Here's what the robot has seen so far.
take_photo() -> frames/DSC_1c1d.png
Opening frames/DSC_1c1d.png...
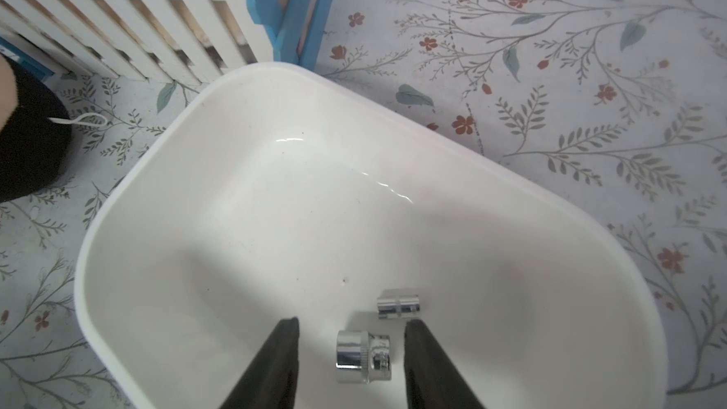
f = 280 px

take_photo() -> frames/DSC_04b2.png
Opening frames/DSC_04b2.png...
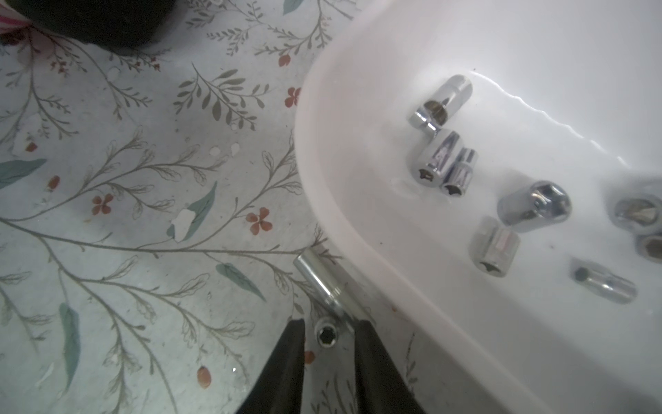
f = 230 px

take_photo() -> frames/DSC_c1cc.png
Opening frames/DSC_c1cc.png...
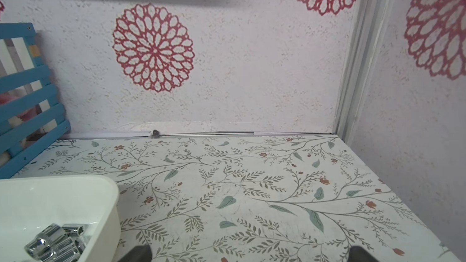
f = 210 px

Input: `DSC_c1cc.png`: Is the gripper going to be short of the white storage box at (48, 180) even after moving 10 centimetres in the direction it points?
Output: yes
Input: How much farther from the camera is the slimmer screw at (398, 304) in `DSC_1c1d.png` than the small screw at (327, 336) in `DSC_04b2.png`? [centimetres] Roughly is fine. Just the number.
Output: 6
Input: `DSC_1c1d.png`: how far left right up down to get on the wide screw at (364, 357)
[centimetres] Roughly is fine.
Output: right 1, down 7
